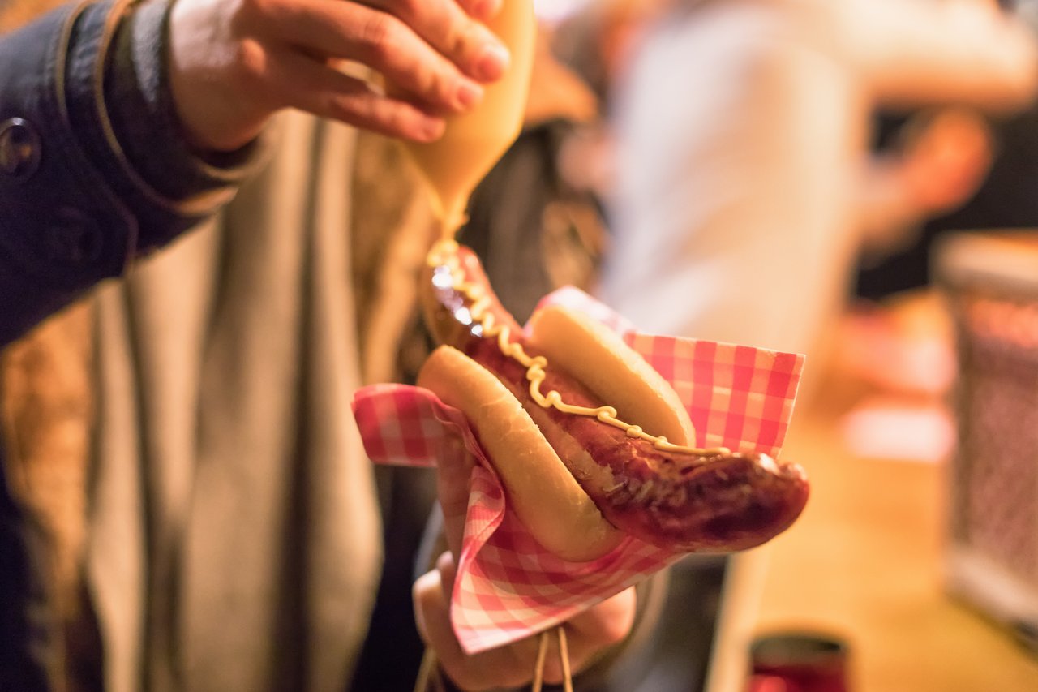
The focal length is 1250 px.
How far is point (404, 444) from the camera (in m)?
0.562
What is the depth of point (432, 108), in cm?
58.7
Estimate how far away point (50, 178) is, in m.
0.602
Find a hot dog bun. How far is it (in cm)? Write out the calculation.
Pixel: (521, 458)
Endpoints: (436, 350), (598, 556)
Size in the image = √((598 − 436)² + (556 − 350)²) = 262 px
Actual size ≈ 10.7 cm
Distance from the camera = focal length × actual size ÷ size in the image = 1250 × 10.7 ÷ 262 = 51.0 cm
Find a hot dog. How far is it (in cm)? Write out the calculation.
Pixel: (589, 428)
Endpoints: (425, 310), (758, 543)
Size in the image = √((758 − 425)² + (543 − 310)²) = 406 px
Actual size ≈ 16.5 cm
Distance from the camera = focal length × actual size ÷ size in the image = 1250 × 16.5 ÷ 406 = 50.8 cm
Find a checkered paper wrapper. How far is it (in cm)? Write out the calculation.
Pixel: (493, 531)
Endpoints: (465, 531), (801, 356)
Size in the image = √((801 − 465)² + (531 − 356)²) = 379 px
Actual size ≈ 15.8 cm
Distance from the camera = focal length × actual size ÷ size in the image = 1250 × 15.8 ÷ 379 = 52.1 cm
